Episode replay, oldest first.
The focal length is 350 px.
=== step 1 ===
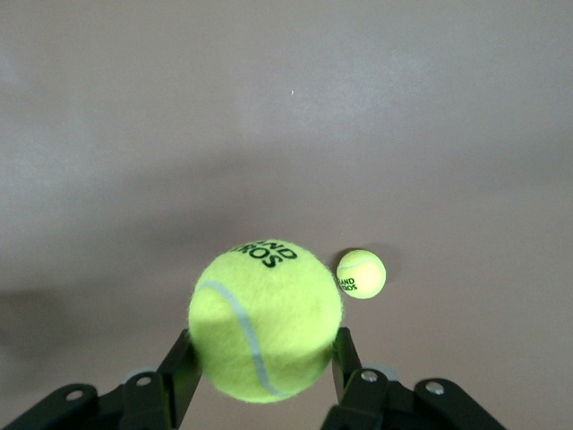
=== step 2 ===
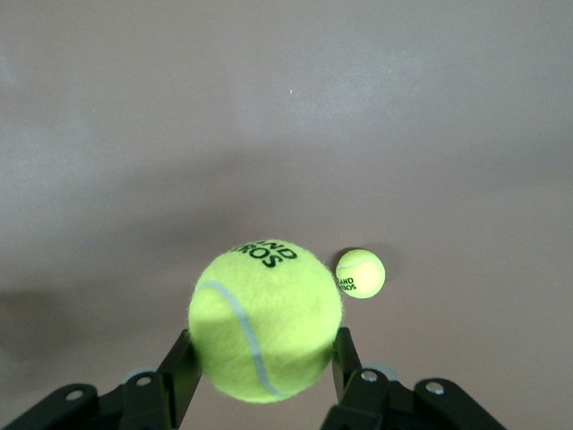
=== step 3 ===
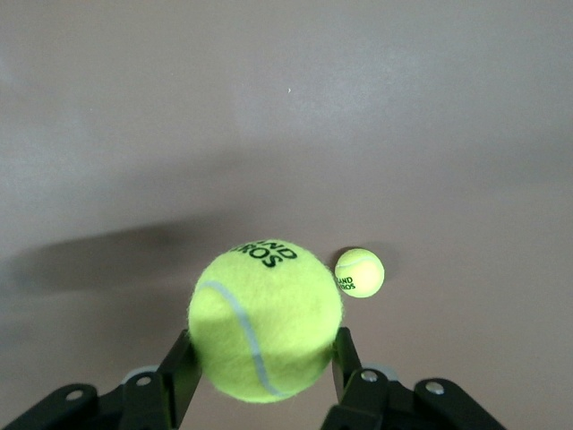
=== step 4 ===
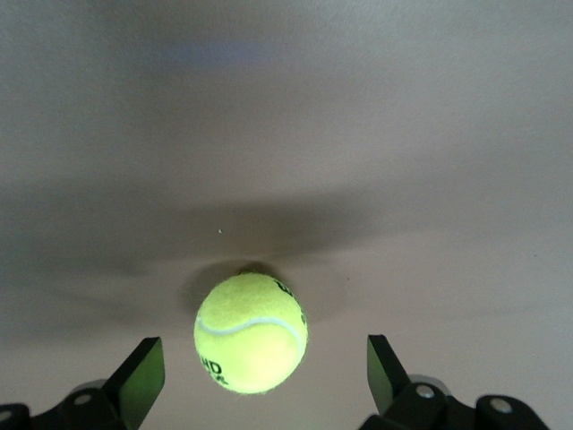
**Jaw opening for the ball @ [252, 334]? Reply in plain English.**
My estimate is 0.062 m.

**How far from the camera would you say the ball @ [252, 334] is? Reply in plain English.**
About 0.180 m from the camera.

